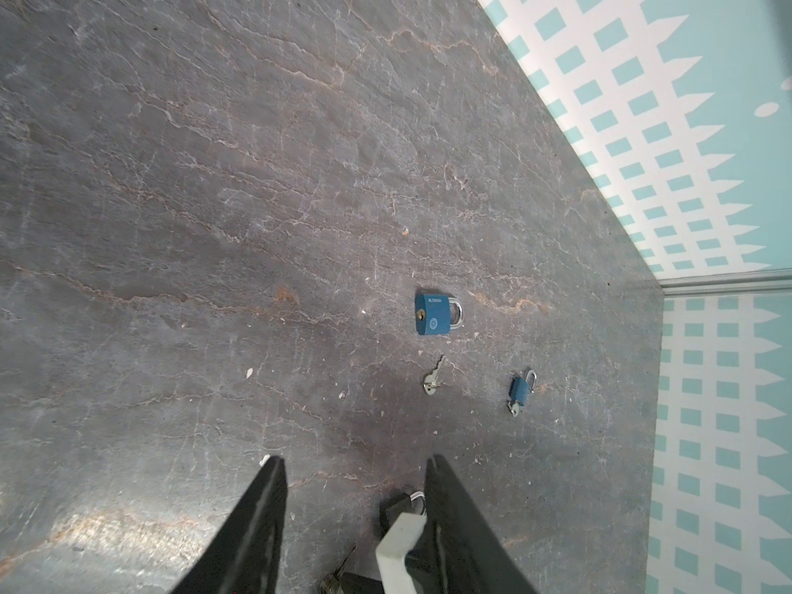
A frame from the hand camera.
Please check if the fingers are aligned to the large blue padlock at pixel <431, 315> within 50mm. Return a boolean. False
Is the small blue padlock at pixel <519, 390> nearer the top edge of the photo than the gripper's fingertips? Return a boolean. True.
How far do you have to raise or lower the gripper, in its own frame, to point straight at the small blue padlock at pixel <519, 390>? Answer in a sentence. The gripper's vertical error to the small blue padlock at pixel <519, 390>, expressed in its own frame, is 194mm down.
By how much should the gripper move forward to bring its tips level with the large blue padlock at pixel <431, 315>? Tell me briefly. 212mm forward.
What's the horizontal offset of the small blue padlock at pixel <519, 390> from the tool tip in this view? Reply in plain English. For the small blue padlock at pixel <519, 390>: 204mm to the right.
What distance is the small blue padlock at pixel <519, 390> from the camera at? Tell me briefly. 397mm from the camera.
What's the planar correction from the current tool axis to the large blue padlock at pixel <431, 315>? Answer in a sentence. Aligning the claw with the large blue padlock at pixel <431, 315> in the end effector's frame takes 79mm to the right and 78mm down.
